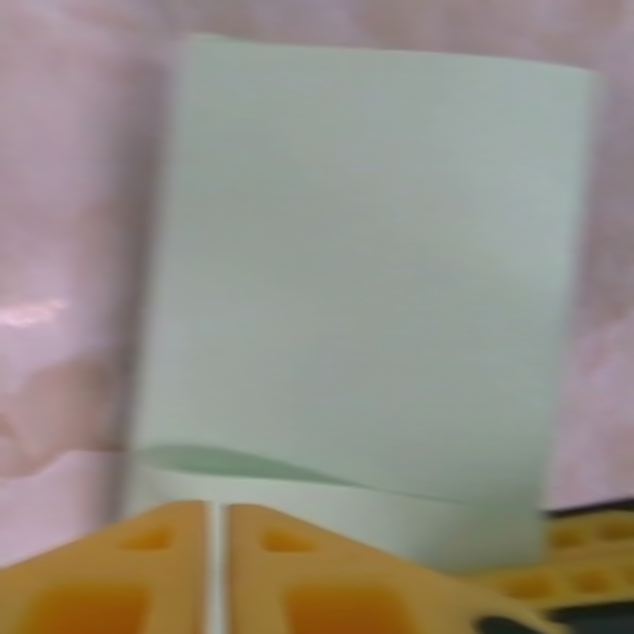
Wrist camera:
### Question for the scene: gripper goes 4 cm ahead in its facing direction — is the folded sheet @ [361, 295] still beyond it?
Yes

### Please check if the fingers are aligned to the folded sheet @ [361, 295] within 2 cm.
No

